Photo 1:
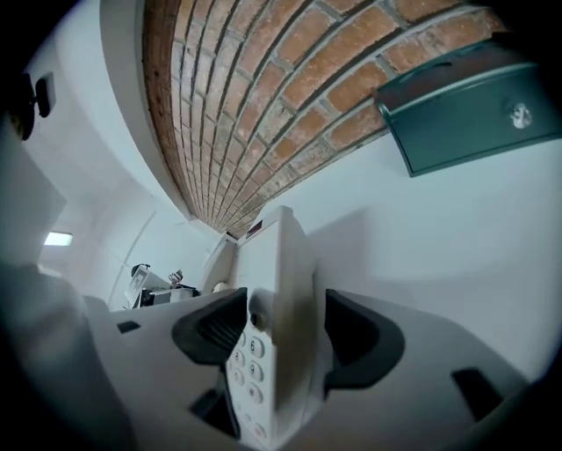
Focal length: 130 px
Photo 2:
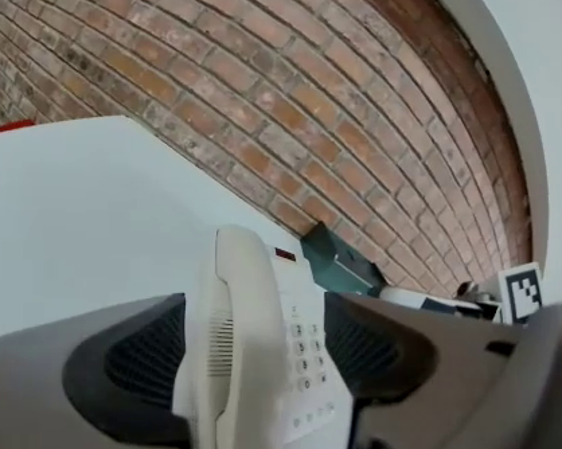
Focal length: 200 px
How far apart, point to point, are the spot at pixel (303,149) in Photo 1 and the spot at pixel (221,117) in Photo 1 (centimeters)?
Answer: 25.3 cm
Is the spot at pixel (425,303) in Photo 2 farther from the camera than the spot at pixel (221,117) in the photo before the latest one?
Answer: no
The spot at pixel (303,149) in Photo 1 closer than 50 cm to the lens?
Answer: yes
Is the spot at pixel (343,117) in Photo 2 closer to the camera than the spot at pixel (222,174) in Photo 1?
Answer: yes
